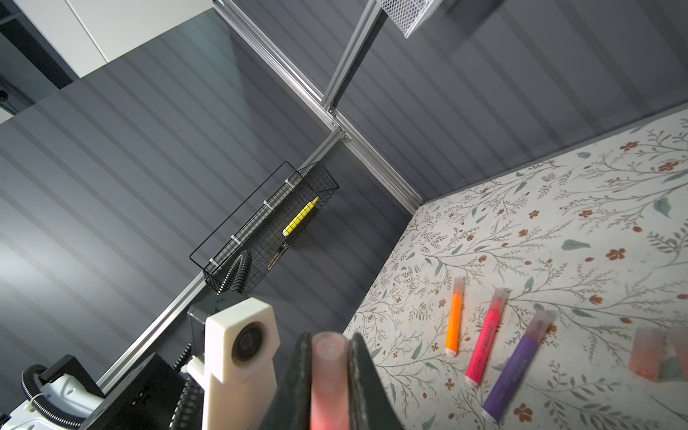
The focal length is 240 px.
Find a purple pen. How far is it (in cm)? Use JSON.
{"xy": [502, 391], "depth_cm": 26.4}
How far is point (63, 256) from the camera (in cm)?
53.7
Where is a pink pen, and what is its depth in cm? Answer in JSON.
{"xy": [478, 359], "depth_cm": 30.7}
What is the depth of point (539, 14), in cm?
38.7
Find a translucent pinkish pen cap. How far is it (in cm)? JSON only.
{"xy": [545, 317], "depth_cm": 28.3}
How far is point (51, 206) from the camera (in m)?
0.548
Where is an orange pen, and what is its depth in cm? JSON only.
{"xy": [457, 297], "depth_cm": 40.6}
